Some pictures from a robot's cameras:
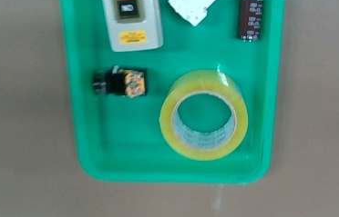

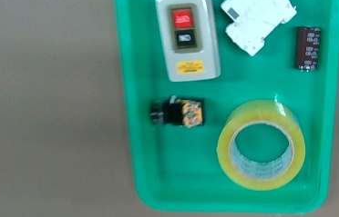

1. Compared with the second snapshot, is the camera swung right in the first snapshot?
yes
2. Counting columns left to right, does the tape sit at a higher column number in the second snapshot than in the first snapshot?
yes
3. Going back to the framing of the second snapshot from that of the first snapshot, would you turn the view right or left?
left
